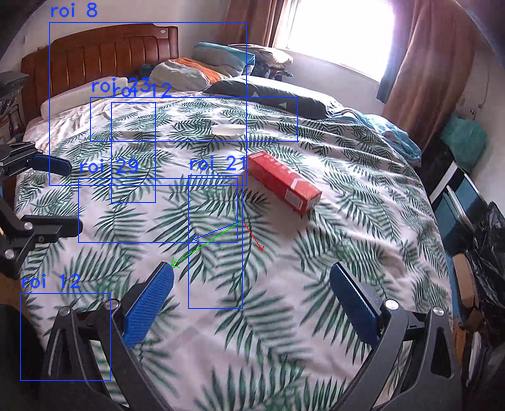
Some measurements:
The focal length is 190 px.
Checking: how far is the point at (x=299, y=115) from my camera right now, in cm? 73 cm
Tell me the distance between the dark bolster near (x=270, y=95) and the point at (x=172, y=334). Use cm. 92 cm
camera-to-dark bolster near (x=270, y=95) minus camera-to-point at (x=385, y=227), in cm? 48 cm
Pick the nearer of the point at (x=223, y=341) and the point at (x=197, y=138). The point at (x=223, y=341)
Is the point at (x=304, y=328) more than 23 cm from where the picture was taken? No
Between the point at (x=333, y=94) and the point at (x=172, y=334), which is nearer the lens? The point at (x=172, y=334)
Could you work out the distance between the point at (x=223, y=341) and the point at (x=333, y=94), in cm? 204 cm
